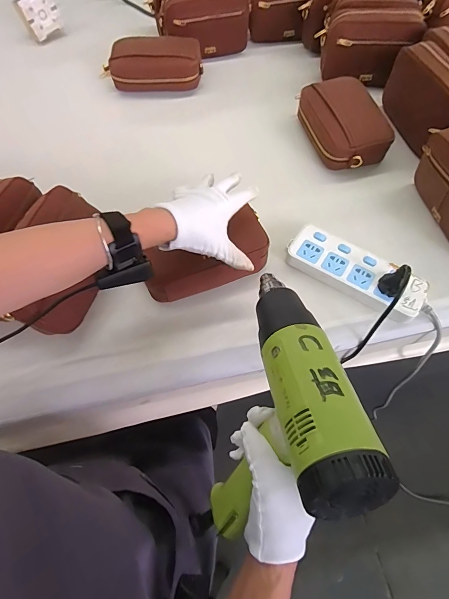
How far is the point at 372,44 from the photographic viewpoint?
0.688 meters

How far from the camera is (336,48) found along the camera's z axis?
2.335 feet

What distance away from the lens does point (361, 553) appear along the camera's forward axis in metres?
0.979

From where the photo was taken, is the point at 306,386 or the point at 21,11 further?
the point at 21,11

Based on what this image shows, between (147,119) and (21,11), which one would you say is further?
(21,11)

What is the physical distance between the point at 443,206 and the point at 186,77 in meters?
0.562

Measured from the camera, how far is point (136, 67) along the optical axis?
73.1cm

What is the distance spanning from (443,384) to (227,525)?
1159 millimetres

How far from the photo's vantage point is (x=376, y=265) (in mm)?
520

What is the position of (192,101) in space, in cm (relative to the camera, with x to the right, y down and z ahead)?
(-6.8, -43.0, 75.7)

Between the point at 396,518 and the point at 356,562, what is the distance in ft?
0.544

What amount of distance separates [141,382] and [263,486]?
24.4cm

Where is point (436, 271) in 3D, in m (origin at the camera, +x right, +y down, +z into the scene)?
(0.328, -0.043, 0.542)

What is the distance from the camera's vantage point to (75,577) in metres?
0.218

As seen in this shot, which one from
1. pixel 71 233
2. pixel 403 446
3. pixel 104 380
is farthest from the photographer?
pixel 403 446

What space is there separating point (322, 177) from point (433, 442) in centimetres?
102.4

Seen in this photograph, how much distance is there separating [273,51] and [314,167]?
400 millimetres

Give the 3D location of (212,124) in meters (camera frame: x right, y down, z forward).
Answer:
(-0.024, -0.356, 0.711)

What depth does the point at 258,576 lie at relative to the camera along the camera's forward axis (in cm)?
29.9

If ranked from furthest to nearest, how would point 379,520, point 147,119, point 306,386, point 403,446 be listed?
point 403,446 > point 379,520 > point 147,119 > point 306,386

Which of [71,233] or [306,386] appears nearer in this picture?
[306,386]

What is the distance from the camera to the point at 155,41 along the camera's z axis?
2.450 feet

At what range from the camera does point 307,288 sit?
54.1cm
